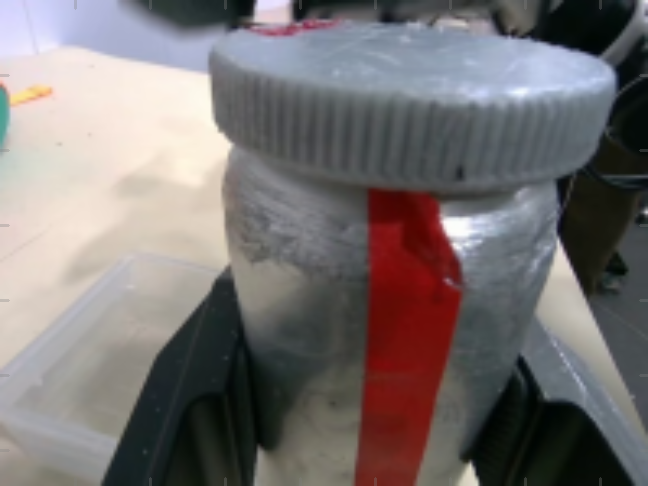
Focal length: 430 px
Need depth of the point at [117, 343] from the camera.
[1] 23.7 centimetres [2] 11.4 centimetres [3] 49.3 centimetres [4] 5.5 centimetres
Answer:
1
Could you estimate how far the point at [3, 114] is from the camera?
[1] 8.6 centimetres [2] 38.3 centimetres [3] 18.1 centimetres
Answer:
2
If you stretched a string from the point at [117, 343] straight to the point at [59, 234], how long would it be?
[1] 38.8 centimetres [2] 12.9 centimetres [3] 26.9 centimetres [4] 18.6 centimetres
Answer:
2
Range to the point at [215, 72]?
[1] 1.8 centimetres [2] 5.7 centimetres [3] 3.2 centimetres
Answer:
2
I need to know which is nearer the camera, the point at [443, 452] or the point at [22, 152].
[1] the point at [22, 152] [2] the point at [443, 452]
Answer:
2
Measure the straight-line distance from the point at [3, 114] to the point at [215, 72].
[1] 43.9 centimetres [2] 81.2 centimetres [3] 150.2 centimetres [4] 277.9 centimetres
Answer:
1
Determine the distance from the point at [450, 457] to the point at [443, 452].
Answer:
0.3 centimetres
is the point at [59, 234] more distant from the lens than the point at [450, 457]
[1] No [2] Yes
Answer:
2
